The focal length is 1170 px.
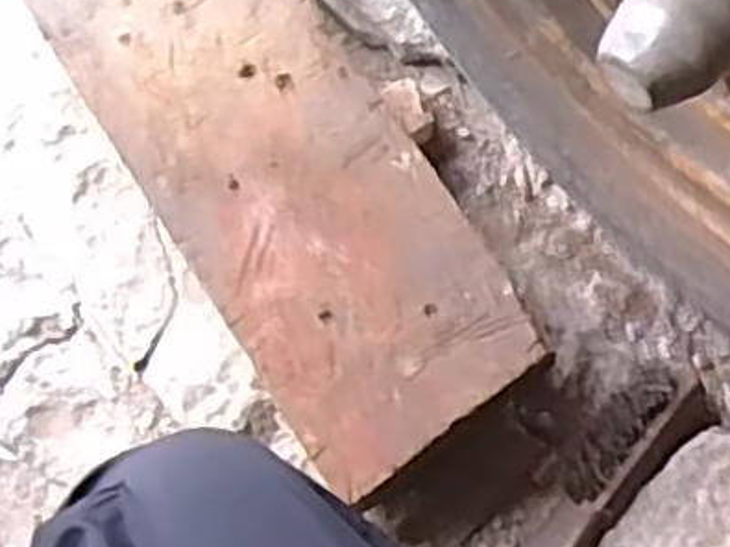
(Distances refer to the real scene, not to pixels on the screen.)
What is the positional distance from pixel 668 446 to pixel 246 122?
330 millimetres

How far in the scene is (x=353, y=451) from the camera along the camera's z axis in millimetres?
673

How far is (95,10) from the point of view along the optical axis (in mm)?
782

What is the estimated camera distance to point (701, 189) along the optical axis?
66.0 centimetres

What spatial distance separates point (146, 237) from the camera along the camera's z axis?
0.813 m

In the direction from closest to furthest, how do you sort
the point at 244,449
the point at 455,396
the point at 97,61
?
the point at 244,449
the point at 455,396
the point at 97,61

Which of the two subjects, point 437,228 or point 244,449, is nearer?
point 244,449

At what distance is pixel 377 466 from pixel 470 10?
27.0cm

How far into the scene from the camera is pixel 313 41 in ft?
2.430

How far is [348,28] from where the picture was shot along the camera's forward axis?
850 mm

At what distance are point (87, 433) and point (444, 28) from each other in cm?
34.7

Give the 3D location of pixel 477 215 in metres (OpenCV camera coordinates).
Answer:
(0.079, -0.041, 0.815)

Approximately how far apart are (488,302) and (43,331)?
0.311 metres

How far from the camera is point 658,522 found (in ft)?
2.377

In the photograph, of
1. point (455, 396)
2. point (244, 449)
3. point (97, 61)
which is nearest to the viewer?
point (244, 449)

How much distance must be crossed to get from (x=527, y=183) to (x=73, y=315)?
1.068 feet

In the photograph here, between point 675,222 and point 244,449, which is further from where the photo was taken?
point 675,222

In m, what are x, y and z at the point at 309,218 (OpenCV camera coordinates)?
(-0.034, -0.033, 0.713)

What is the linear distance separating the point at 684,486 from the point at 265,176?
1.062 feet

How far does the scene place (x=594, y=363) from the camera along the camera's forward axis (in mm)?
766

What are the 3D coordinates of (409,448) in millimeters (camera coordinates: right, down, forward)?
(25, 98, 668)

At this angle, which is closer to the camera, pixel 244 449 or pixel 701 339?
pixel 244 449

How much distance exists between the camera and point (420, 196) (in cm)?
70.0
